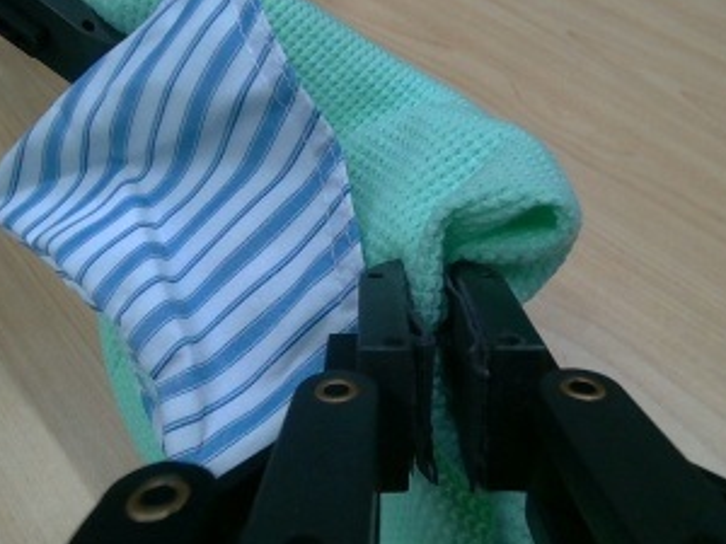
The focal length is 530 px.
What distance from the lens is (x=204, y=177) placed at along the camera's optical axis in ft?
0.397

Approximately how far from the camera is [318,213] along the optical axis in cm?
10.9

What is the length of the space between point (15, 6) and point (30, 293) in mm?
132

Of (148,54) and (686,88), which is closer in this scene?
(148,54)

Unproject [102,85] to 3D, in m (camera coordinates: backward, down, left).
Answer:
(-0.132, -0.047, 0.065)

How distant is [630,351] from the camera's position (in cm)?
20.4

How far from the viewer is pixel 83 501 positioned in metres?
0.182

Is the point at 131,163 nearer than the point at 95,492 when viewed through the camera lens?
Yes

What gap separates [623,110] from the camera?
27.6cm

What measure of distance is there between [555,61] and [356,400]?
11.54 inches

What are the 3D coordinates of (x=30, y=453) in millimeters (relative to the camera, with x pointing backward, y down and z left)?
(-191, 65, 119)

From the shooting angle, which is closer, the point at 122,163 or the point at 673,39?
the point at 122,163

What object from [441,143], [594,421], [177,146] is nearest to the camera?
[594,421]

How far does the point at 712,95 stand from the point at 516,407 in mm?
294

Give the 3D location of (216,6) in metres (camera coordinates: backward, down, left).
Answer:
(-0.114, -0.057, 0.031)

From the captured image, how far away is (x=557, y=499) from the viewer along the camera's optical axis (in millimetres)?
65

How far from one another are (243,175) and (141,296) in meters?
0.034

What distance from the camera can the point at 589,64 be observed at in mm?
297

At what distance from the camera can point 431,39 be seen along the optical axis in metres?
0.312

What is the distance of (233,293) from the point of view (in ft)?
0.370

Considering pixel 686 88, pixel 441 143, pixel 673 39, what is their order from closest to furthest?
1. pixel 441 143
2. pixel 686 88
3. pixel 673 39

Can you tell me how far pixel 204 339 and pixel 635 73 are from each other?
29.1cm

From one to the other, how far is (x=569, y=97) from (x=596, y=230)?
0.296 feet
